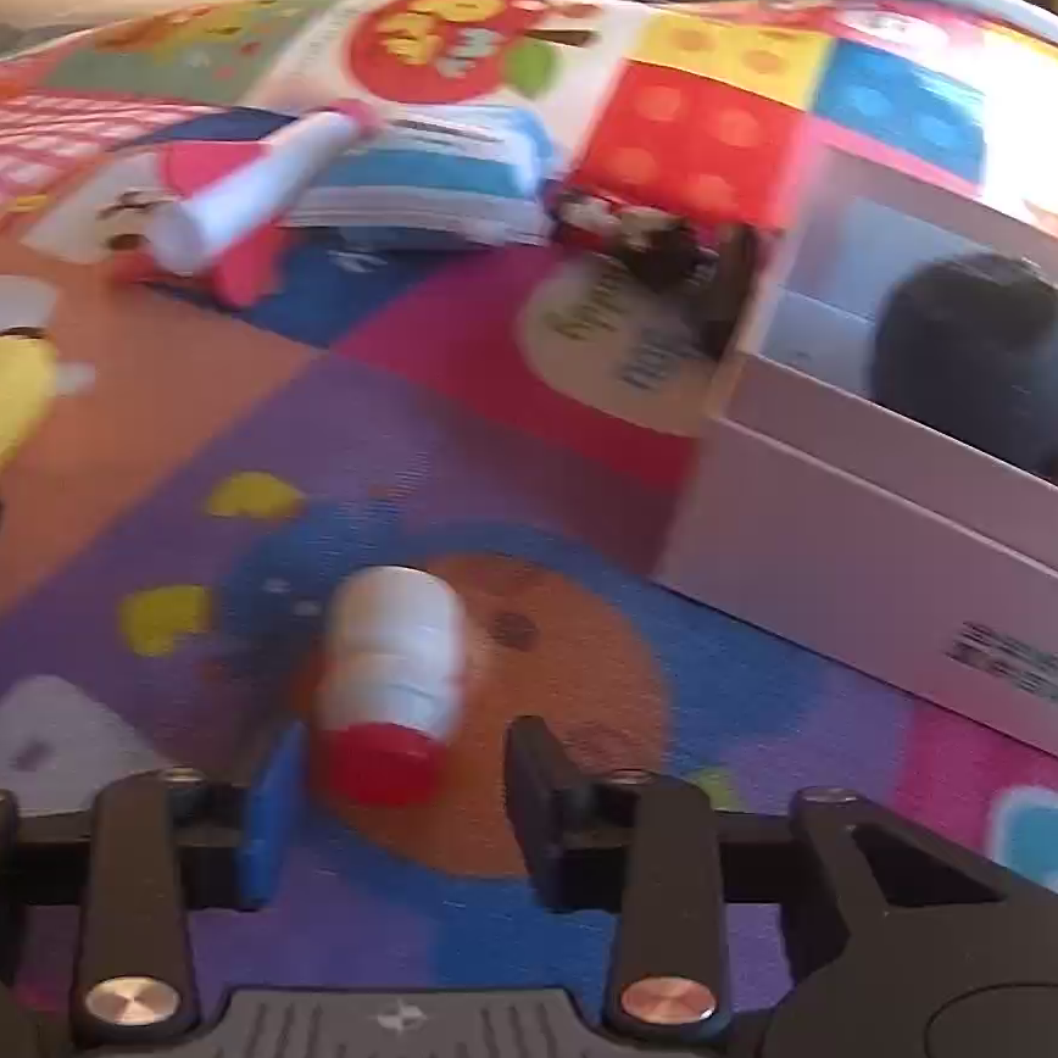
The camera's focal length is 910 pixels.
For my lab report, what is the width of the small white bottle? Answer in millimetres. Answer in a sentence. Answer: The small white bottle measures 28 millimeters across.
What's the overall length of the small white bottle? Answer in millimetres. Answer in a sentence. Answer: Along its longest axis, the small white bottle measures 48 millimeters.
